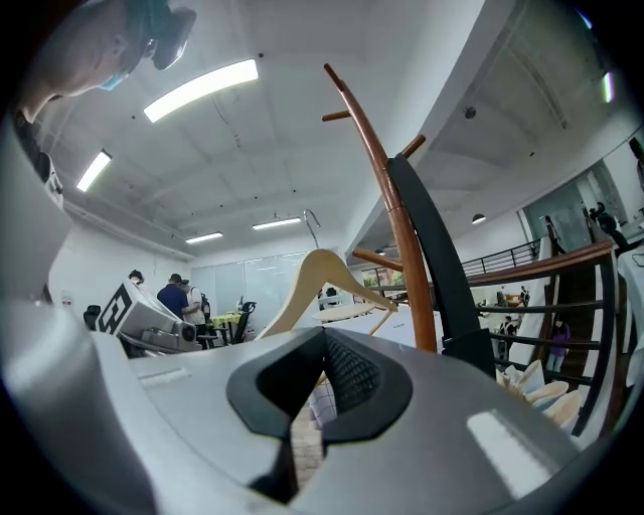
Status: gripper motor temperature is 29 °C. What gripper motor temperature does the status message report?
The reported gripper motor temperature is 29 °C.
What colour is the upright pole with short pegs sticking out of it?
The pole is reddish brown.
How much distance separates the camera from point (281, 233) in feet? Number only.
15.2
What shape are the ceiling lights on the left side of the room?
Long, narrow rectangles
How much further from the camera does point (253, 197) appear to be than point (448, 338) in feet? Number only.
11.5
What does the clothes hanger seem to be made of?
The clothes hanger seems to be made of wood.
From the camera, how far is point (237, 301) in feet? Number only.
13.0
